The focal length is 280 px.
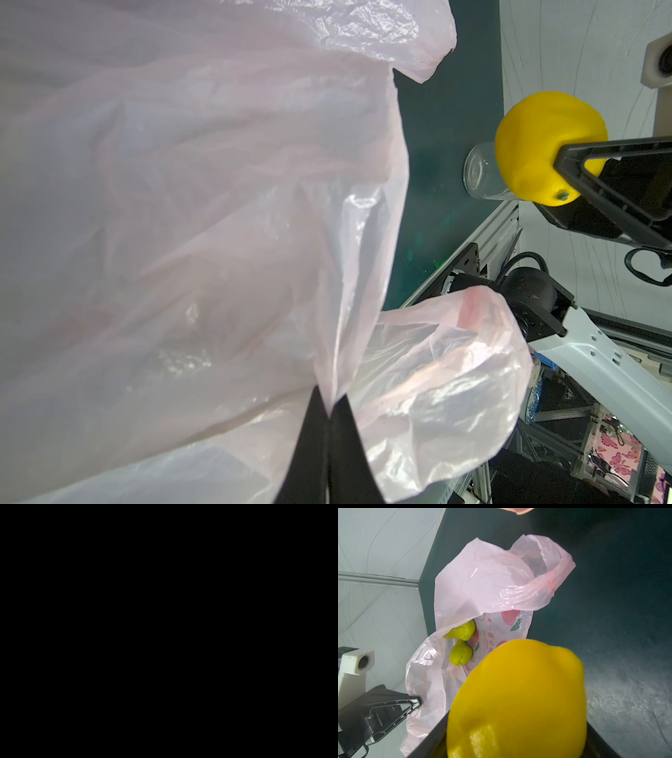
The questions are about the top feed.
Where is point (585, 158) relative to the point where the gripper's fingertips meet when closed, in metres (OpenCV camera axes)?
(0.177, -0.110, 0.105)

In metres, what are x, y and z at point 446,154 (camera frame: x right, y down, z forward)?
(0.160, -0.135, 0.414)

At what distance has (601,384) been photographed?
1.129 feet

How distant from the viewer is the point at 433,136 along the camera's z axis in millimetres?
388

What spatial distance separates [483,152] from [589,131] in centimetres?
23.9

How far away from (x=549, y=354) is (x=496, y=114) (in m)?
0.378

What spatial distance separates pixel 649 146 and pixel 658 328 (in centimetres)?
59.9

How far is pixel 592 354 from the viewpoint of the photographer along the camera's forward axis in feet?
1.113

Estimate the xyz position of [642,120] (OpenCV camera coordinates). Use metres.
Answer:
(0.467, -0.188, 0.439)

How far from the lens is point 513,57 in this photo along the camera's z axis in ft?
1.632

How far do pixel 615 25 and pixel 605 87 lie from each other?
3.01 inches

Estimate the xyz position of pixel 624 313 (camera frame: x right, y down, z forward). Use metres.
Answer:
(0.578, 0.114, 0.585)

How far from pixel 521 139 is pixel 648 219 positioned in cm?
9.2

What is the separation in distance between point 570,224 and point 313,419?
0.953 feet

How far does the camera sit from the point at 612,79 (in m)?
0.439

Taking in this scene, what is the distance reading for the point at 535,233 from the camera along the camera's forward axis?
0.628m

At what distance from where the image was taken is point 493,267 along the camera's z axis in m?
0.592

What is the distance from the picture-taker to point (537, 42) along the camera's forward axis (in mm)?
469

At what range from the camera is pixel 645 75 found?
22.1 centimetres
